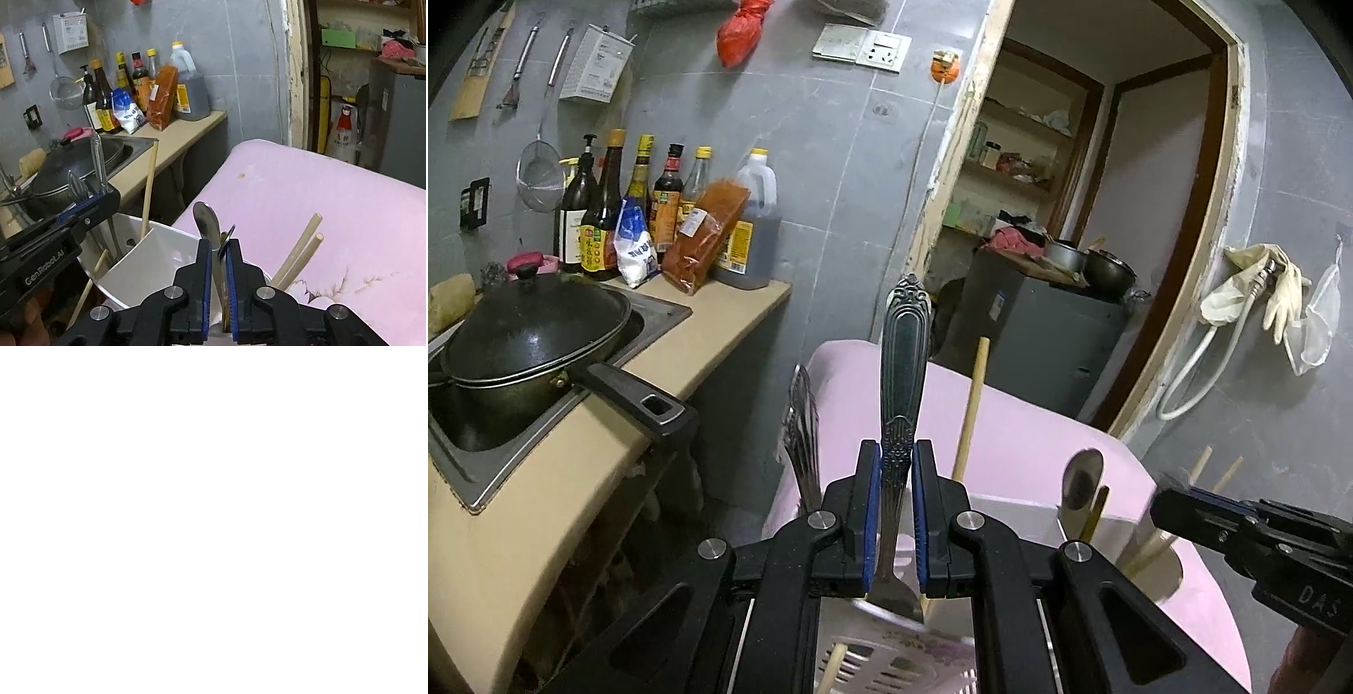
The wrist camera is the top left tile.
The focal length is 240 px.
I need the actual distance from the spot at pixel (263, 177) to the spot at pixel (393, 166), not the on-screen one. 882 millimeters
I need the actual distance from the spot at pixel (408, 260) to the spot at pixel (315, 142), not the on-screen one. 1373 millimeters
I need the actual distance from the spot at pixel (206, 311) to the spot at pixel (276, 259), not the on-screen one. 234 millimeters
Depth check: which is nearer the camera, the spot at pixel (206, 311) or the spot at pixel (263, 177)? the spot at pixel (206, 311)
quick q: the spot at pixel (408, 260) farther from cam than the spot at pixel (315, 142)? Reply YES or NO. NO
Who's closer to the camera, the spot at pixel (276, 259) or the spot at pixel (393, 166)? the spot at pixel (276, 259)
